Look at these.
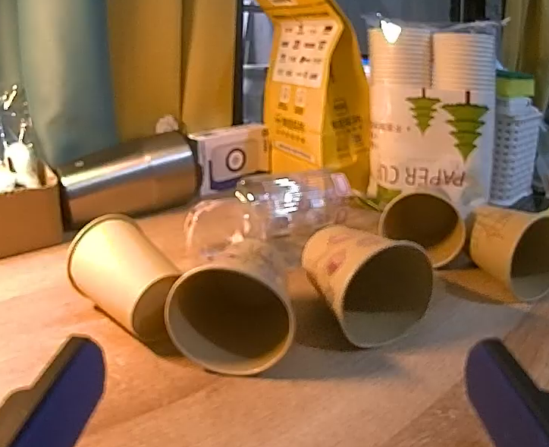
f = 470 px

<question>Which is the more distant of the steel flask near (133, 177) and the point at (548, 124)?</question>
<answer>The point at (548, 124)</answer>
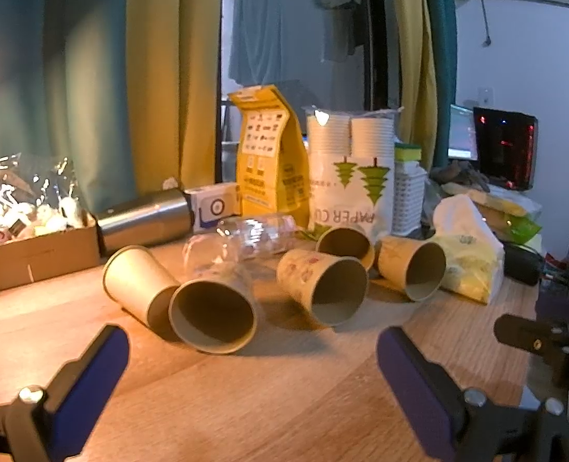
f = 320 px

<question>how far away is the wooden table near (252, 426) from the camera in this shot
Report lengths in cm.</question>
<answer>Approximately 18.9 cm</answer>
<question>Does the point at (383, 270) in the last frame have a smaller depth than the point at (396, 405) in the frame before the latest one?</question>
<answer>No</answer>
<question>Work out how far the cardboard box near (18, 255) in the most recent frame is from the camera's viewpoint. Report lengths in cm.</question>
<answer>Approximately 31.7 cm</answer>
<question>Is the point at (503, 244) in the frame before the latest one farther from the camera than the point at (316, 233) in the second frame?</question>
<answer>No</answer>
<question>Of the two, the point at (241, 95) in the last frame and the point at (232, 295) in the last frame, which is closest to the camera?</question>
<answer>The point at (232, 295) in the last frame</answer>
